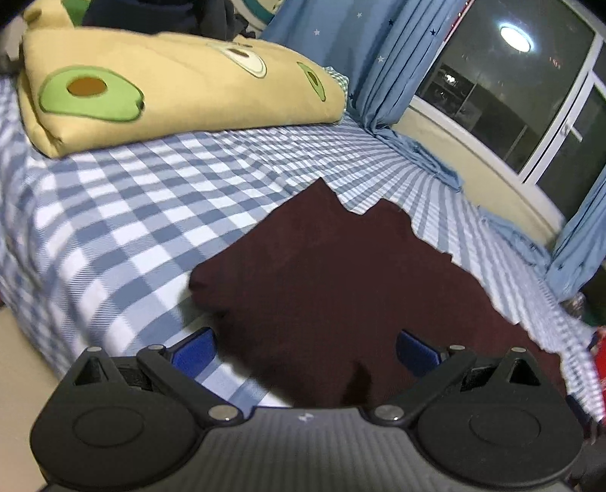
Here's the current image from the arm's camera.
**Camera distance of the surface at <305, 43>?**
130.4 cm or so.

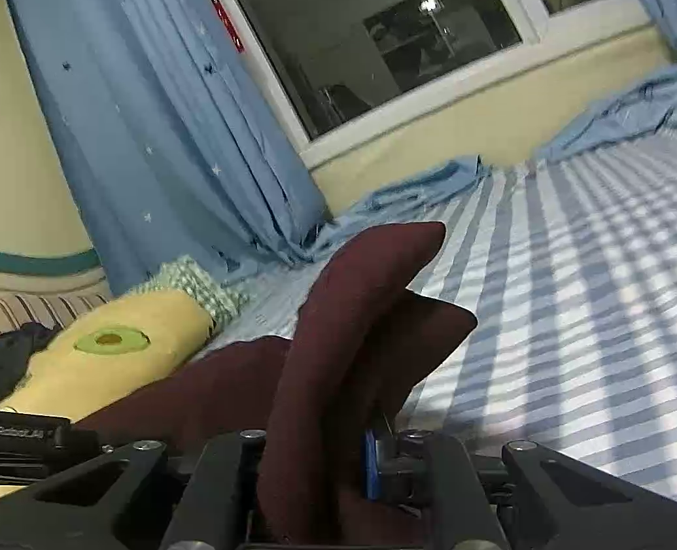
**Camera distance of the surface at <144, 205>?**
169.9 cm or so.

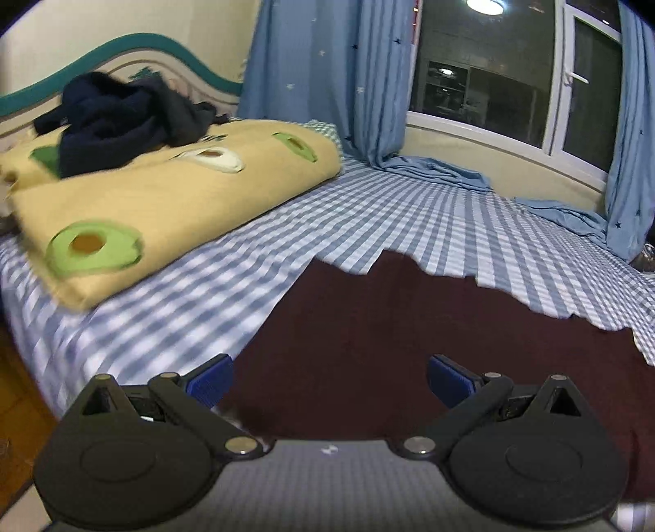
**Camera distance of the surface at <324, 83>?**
130.5 cm or so.

